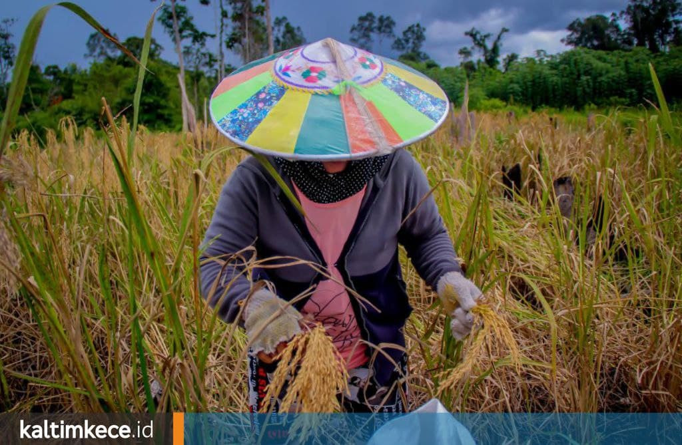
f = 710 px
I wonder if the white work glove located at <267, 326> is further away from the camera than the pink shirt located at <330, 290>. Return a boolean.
False
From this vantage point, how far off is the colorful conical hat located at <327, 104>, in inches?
53.9
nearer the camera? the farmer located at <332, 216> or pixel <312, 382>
pixel <312, 382>
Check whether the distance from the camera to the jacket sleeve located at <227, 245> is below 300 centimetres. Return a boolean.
True
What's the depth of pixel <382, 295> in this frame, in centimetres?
169.2
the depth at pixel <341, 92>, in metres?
1.383
